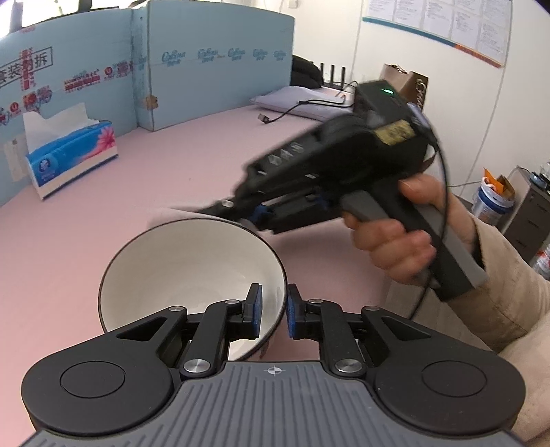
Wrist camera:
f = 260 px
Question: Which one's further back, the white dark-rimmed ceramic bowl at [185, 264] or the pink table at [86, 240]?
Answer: pink table

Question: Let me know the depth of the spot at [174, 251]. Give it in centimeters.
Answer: 16.4

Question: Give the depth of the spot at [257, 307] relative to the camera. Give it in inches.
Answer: 4.3

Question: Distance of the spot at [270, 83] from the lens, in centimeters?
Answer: 64.7

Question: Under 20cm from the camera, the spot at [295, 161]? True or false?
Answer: True

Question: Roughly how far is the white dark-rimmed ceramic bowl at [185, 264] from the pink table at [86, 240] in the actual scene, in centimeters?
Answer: 14.7

